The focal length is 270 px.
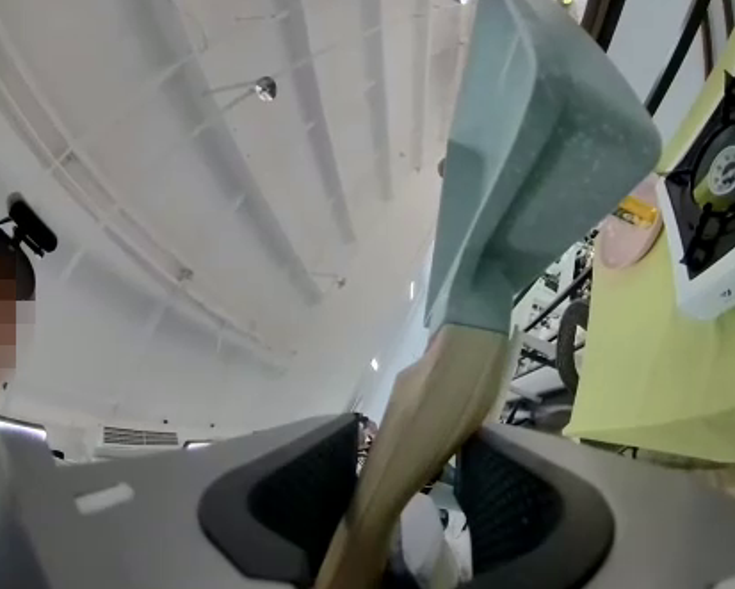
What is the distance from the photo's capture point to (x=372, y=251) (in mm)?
5819

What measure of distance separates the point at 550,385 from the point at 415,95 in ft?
19.898

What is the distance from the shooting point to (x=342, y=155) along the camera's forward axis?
170.13 inches

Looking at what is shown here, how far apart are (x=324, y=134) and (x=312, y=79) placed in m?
0.817

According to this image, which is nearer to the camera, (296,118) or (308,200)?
(296,118)

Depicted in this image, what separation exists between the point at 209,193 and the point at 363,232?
3.809 metres

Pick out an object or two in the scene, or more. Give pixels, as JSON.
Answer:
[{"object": "pan", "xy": [538, 141]}]

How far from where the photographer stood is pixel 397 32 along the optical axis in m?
3.473

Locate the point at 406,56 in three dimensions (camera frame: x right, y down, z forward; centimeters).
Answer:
(60.0, -457.6, 405.3)

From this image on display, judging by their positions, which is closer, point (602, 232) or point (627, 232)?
point (627, 232)

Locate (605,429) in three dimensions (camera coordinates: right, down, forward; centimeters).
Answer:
(44.7, 27.1, 36.7)

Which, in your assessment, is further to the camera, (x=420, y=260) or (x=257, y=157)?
(x=420, y=260)

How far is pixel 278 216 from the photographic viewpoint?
11.134 feet

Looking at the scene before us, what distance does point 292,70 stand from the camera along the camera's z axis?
2.710 m

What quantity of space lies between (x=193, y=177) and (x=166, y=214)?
43.8cm

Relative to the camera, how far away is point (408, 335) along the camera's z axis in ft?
19.029

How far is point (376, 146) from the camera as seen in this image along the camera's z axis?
5131 millimetres

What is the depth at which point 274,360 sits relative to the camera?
438.4cm
